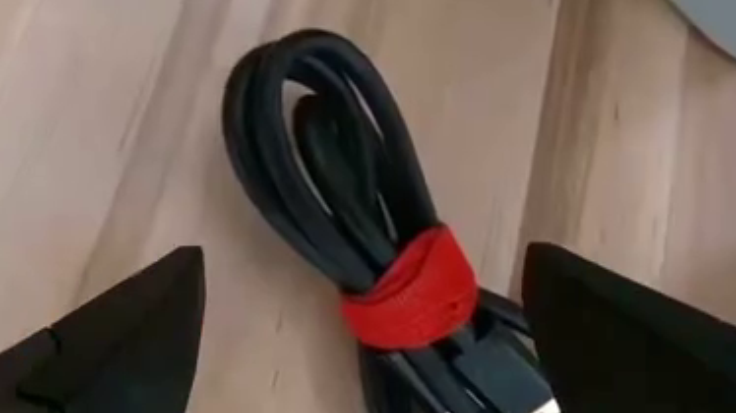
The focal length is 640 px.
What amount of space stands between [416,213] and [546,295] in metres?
0.04

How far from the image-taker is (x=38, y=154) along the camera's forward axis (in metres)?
0.13

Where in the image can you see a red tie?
(382, 284)

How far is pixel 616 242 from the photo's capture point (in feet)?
0.58

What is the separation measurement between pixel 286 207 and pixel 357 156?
1.8 cm

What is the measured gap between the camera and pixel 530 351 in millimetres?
142

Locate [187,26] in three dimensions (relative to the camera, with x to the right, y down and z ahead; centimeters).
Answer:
(-4.3, -4.3, 14.6)

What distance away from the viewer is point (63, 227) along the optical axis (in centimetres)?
13.1

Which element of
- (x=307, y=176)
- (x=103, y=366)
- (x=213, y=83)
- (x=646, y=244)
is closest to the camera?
(x=103, y=366)

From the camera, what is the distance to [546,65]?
18.0 cm

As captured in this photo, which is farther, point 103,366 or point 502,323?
point 502,323

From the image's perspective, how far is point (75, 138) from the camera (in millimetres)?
134

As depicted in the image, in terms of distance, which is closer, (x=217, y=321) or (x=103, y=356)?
(x=103, y=356)

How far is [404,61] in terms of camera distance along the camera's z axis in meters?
0.17

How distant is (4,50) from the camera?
0.13m

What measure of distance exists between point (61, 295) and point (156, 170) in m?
0.03

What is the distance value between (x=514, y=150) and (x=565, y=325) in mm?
85

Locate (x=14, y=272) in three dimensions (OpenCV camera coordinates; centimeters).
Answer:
(-7.3, 1.4, 12.7)
